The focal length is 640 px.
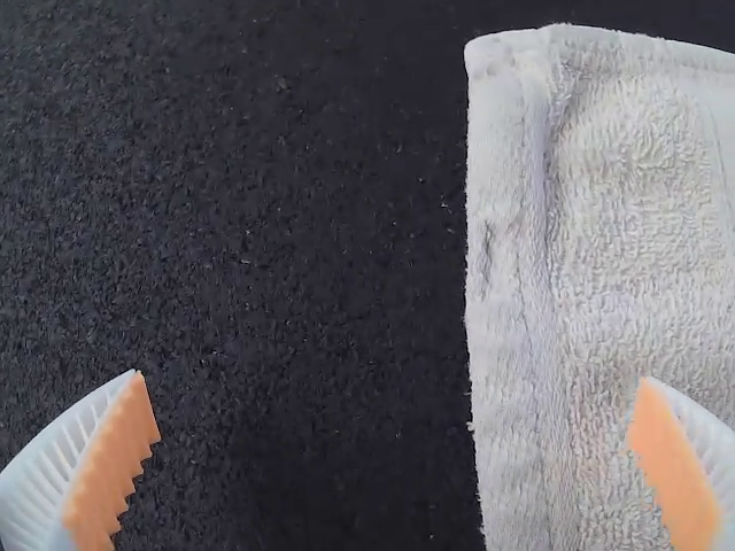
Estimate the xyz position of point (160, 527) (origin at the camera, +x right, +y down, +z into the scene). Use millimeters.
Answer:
(-51, 52, 120)

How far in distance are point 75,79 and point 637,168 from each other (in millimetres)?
162

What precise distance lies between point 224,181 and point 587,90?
0.092 m

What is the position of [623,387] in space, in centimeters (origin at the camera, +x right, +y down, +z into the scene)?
(4.7, 2.1, 12.3)

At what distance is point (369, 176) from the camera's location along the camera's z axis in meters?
0.143

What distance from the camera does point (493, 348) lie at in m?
0.127

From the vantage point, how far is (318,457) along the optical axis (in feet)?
0.404

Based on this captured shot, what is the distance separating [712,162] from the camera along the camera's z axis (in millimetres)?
138

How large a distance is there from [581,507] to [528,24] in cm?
12.2

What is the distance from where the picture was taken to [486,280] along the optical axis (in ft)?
0.432

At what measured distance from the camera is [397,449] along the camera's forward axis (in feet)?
0.404

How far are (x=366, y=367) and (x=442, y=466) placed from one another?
0.084ft

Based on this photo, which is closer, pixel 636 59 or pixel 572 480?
pixel 572 480

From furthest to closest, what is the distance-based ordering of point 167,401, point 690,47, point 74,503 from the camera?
point 690,47 > point 167,401 > point 74,503

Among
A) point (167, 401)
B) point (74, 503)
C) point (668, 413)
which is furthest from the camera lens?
point (167, 401)

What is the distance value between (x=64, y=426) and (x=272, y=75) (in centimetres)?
10.2

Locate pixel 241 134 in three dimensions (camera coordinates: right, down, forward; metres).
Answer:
(-0.038, -0.037, 0.148)

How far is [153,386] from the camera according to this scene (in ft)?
0.425

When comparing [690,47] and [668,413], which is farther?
[690,47]

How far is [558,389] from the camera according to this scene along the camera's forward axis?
123 mm

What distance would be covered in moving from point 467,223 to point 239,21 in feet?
0.296

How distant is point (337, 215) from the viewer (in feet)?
0.459

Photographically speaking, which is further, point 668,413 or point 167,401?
point 167,401
